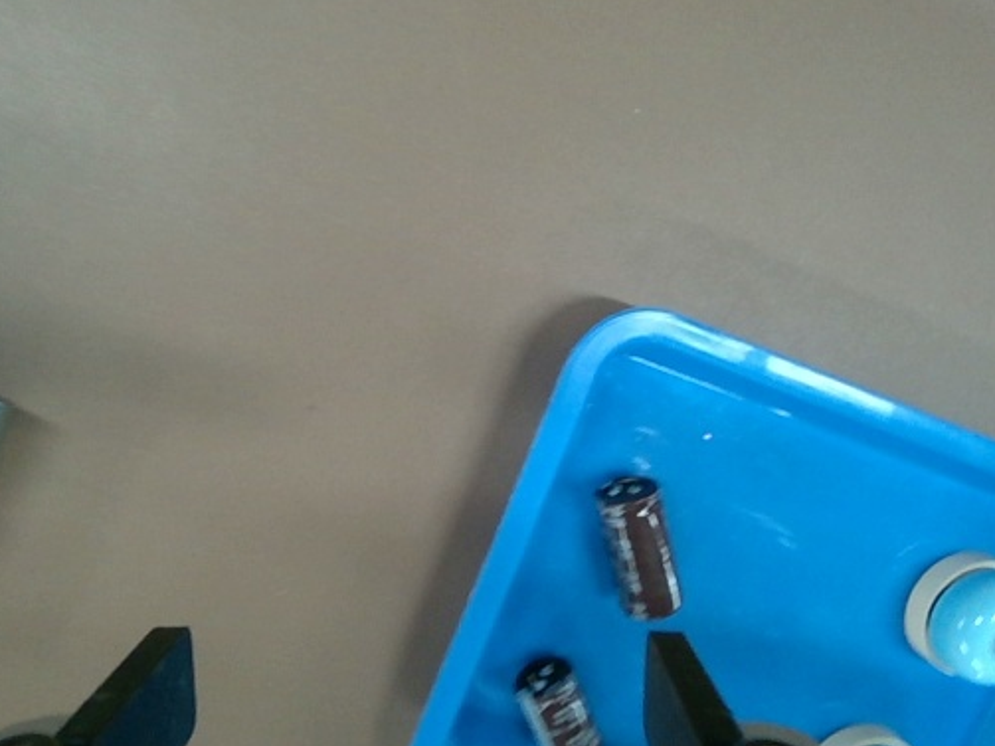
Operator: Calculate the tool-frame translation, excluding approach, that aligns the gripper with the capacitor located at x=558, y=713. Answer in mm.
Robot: 53 millimeters to the right, 109 millimeters down.
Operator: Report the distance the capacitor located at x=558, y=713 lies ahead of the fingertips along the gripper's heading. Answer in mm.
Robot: About 183 millimeters.
